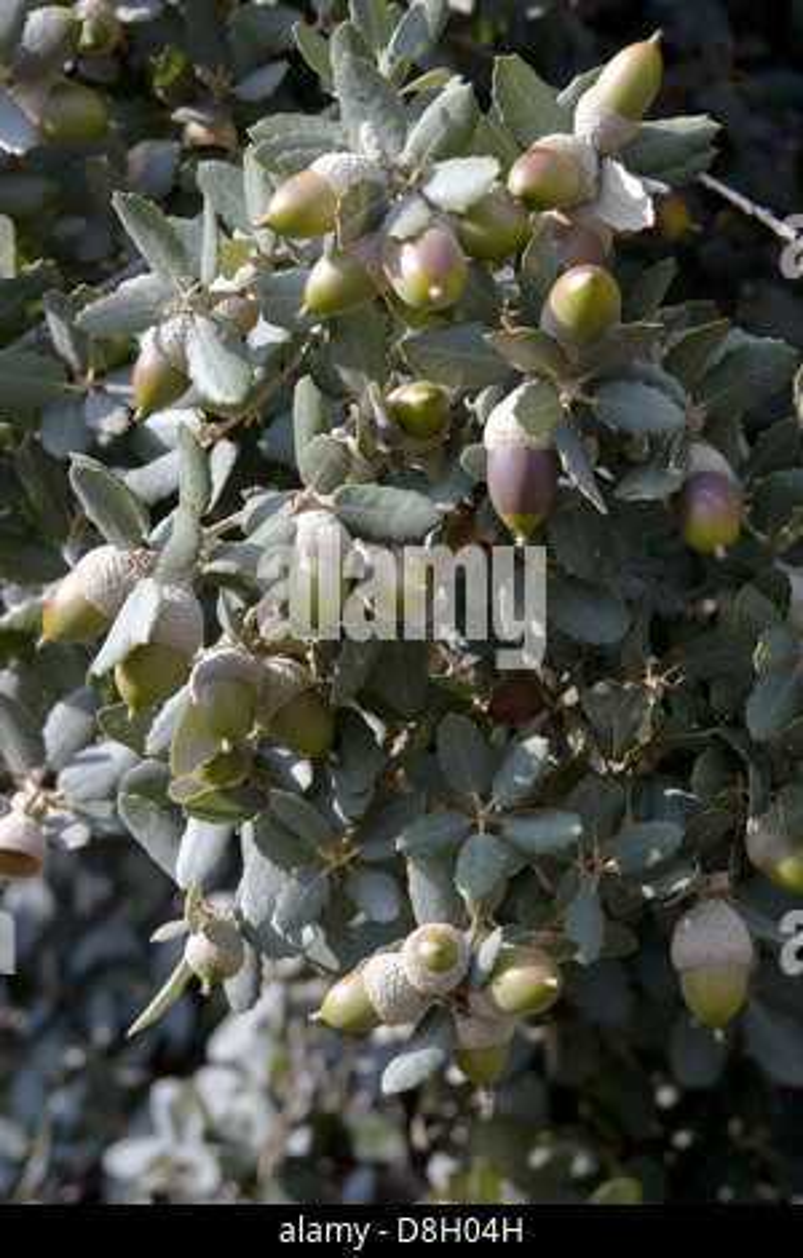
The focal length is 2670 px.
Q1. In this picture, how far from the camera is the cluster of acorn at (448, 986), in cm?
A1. 57.0 cm

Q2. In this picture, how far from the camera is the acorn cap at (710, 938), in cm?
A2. 59.2 cm

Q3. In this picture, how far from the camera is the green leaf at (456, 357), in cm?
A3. 56.0 cm

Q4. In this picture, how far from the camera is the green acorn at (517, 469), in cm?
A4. 55.7 cm

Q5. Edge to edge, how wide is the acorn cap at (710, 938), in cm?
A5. 1.7 cm

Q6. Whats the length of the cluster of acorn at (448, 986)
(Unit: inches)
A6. 1.9 in

